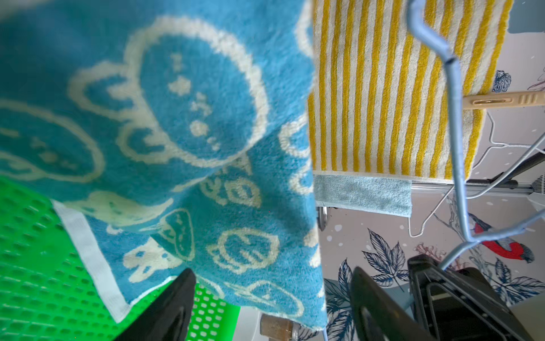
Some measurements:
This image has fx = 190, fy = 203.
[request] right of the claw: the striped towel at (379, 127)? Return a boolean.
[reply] true
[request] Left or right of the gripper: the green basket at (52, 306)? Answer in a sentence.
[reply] To center on the green basket at (52, 306), the arm must translate left.
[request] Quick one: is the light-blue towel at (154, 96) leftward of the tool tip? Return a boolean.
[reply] true
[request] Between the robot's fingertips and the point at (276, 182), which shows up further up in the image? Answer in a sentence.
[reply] In the image, the point at (276, 182) appears further up.
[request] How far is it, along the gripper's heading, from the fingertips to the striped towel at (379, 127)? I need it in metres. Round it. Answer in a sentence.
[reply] Along where the gripper points, the separation between its tips and the striped towel at (379, 127) is 0.19 m.
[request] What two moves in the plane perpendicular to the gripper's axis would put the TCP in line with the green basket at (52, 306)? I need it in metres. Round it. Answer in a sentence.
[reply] Aligning the claw with the green basket at (52, 306) in the gripper's own frame takes 0.18 m to the left and 0.08 m down.
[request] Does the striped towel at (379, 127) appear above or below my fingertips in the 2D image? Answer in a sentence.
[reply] In the 2D image, the striped towel at (379, 127) is above the fingertips.
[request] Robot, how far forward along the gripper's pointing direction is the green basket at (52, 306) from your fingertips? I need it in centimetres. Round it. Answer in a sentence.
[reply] The forward distance from the fingertips along the gripper's pointing direction to the green basket at (52, 306) is 3 cm.
